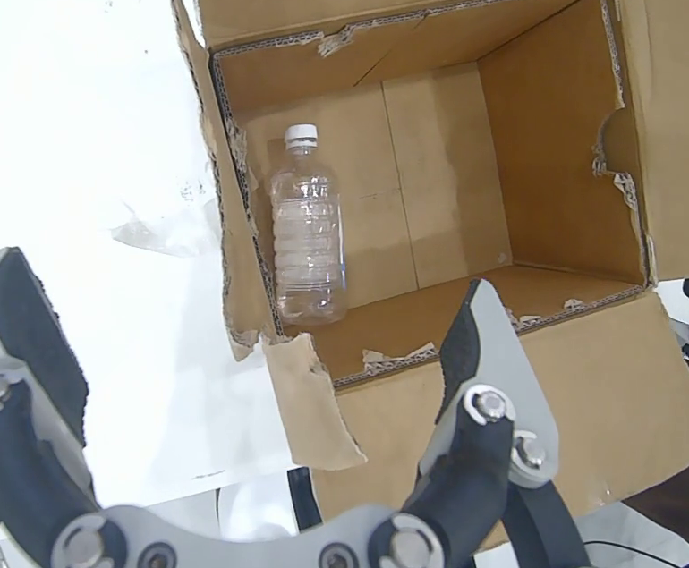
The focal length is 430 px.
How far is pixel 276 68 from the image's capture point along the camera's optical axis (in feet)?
1.007

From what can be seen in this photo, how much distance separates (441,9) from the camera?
0.298 meters

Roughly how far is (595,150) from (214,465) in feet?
1.511

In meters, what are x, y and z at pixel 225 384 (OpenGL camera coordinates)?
(-0.122, -0.105, -0.436)

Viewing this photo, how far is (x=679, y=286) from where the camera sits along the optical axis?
1.986 ft

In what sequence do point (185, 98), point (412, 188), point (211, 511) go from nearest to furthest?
1. point (185, 98)
2. point (412, 188)
3. point (211, 511)

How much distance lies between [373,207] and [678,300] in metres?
0.429

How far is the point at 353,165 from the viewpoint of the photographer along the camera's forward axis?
1.462 ft

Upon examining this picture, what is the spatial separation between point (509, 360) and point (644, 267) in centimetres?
33.3

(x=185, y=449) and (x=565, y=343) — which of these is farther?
(x=185, y=449)

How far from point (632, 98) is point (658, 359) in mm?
192

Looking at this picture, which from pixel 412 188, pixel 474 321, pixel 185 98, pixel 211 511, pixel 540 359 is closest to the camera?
pixel 474 321

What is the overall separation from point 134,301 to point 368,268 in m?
0.243

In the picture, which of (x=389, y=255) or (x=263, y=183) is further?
(x=389, y=255)

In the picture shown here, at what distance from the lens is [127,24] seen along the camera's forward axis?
35.9 cm

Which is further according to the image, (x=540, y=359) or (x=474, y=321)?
(x=540, y=359)

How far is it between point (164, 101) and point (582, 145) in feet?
1.230

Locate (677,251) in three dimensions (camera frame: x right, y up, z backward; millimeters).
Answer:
(255, 25, -370)

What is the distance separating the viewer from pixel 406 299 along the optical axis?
45.9 cm

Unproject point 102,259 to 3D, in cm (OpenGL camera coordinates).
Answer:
(-23.3, 2.3, -37.9)

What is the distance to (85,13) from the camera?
1.131 ft

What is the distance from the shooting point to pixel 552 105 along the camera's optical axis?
1.328 ft

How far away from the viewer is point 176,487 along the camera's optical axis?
1.423ft
